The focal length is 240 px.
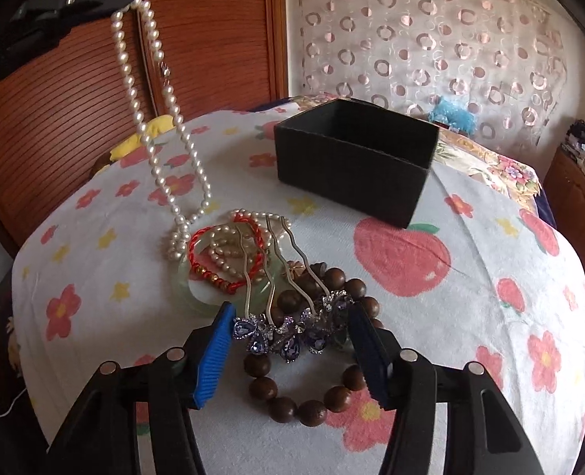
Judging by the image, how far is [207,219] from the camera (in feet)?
0.639

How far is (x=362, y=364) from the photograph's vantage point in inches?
3.37

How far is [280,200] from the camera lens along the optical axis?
208 mm

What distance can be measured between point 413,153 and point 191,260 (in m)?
0.247

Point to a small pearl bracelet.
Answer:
(223, 253)

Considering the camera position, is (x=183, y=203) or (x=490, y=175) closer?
(x=183, y=203)

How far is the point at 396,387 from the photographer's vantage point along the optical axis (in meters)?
0.062

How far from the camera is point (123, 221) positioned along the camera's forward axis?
20.0cm

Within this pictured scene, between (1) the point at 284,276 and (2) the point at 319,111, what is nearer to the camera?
(1) the point at 284,276

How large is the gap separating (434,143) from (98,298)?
321 mm

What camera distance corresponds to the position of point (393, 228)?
0.181 m

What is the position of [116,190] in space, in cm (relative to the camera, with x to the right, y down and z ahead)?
(-22.5, -6.2, 24.5)

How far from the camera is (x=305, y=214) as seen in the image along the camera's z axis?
0.195 metres

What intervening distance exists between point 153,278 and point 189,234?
46 millimetres

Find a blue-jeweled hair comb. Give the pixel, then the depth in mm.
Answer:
[289,332], 111 mm

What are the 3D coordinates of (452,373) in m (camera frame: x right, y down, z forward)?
(0.058, 0.048, 0.063)

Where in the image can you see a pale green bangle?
[199,297]

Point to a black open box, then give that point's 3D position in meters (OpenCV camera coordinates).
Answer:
(352, 155), at (0.043, -0.059, 0.165)

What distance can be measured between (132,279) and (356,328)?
0.525 ft

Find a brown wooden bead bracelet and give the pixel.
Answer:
(313,413)

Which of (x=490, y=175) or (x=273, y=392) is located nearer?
(x=273, y=392)

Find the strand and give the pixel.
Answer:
[136,105]

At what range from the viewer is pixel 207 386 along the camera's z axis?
6.9 cm
